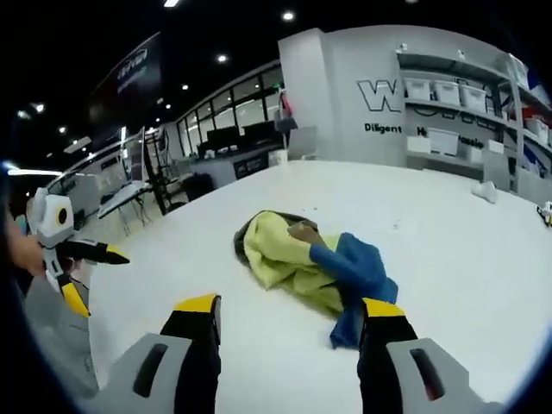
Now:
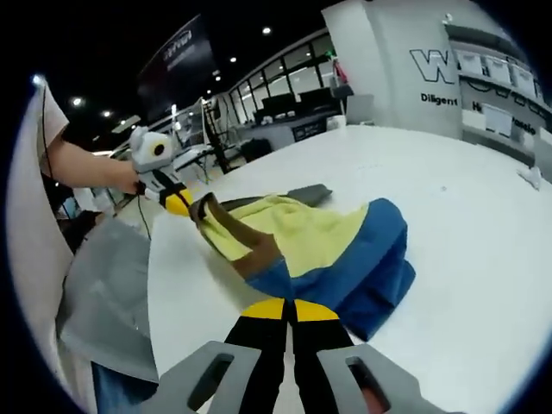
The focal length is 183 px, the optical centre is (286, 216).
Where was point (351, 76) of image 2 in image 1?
[296, 108]
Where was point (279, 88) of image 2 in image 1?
[224, 120]
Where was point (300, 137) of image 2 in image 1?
[242, 173]
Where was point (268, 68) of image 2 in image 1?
[217, 99]
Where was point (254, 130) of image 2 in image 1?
[196, 164]
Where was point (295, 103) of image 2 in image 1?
[238, 137]
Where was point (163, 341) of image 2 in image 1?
out of view
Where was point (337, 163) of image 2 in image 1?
[279, 204]
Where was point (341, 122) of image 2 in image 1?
[282, 156]
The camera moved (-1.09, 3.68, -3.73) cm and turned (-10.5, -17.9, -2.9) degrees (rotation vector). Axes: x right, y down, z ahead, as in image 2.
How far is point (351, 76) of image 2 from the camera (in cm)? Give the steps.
Match in image 1: (296, 108)
Lens distortion: too large to triangulate
Estimated depth ≈ 187.6 cm
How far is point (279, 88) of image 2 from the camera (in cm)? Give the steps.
Match in image 1: (224, 120)
Lens distortion: too large to triangulate
Estimated depth ≈ 410.0 cm
